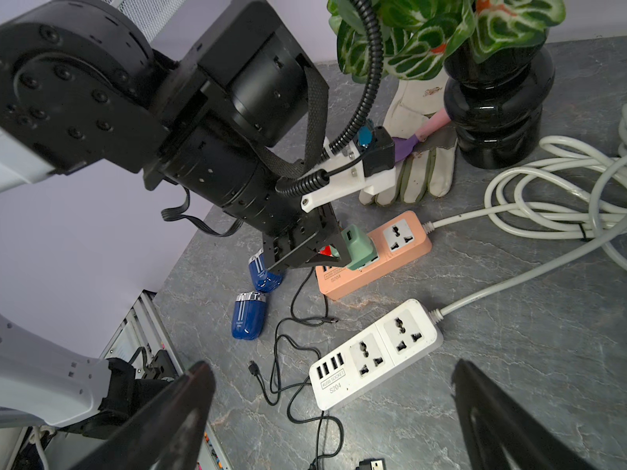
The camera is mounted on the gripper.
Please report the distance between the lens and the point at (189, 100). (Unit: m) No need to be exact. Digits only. 0.16
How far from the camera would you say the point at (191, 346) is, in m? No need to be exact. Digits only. 0.53
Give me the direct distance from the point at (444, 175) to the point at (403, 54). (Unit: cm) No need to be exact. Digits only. 20
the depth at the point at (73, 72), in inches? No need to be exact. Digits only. 5
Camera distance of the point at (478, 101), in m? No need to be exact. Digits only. 0.26
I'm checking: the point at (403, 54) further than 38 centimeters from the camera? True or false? False.
